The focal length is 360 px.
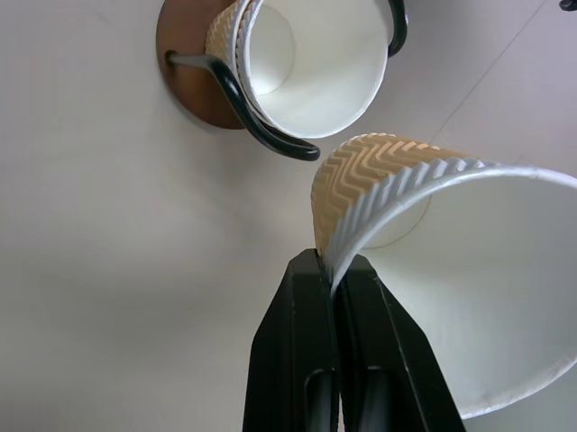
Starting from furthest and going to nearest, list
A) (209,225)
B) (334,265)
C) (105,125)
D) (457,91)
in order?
(457,91)
(209,225)
(105,125)
(334,265)

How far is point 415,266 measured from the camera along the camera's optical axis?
0.128 metres

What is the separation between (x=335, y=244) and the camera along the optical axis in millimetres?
78

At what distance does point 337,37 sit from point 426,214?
0.476 feet

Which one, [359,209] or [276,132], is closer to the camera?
[359,209]

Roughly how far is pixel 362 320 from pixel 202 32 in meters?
0.238

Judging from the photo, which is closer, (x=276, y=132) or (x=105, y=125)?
(x=276, y=132)

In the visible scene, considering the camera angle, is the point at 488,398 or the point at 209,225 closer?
the point at 488,398

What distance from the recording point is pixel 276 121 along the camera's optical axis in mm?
182

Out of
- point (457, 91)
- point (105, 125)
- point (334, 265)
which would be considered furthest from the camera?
point (457, 91)

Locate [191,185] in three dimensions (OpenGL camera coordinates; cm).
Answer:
(-7.6, 2.5, -28.8)

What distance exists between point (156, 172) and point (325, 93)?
13.9 centimetres

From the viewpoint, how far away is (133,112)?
0.806 ft

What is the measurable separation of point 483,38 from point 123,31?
356 mm

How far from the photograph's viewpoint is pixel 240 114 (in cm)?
16.8

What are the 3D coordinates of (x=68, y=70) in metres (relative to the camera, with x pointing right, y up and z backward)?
(-0.136, 0.092, -0.220)

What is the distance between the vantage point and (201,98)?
0.258 metres

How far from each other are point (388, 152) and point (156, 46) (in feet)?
0.674

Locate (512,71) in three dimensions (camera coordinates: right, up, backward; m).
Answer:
(0.269, 0.171, -0.415)

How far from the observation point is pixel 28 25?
0.665 ft

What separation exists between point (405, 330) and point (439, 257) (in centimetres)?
6.7

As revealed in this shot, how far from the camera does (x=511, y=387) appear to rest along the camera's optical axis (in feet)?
0.297

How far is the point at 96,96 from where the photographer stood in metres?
0.232
